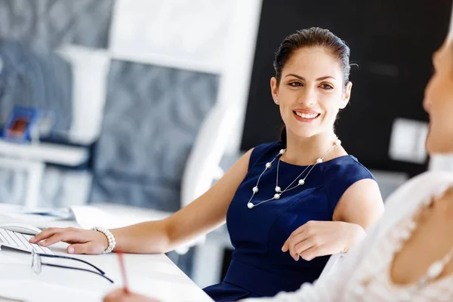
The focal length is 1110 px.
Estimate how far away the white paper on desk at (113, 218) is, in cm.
236.5
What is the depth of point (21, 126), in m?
4.13
